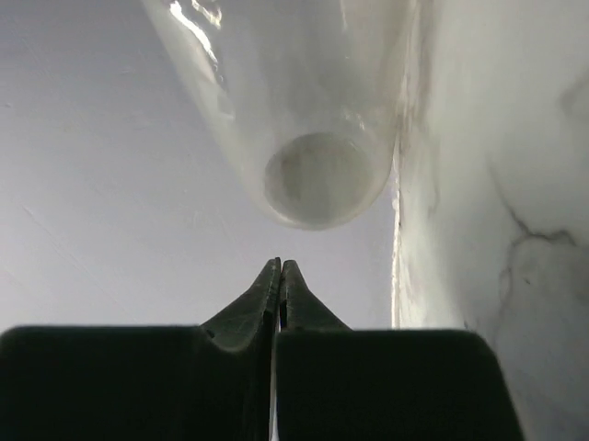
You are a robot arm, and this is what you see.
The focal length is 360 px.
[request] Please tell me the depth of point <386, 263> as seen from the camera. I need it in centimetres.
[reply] 27.1 cm or so.
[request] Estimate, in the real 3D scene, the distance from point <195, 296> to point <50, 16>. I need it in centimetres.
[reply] Roughly 20.5 cm.
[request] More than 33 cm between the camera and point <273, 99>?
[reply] No.
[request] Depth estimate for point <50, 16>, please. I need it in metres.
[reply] Approximately 0.146 m.
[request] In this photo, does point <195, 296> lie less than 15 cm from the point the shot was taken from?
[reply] No.
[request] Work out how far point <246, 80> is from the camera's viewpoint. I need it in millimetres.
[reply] Maybe 158 mm.
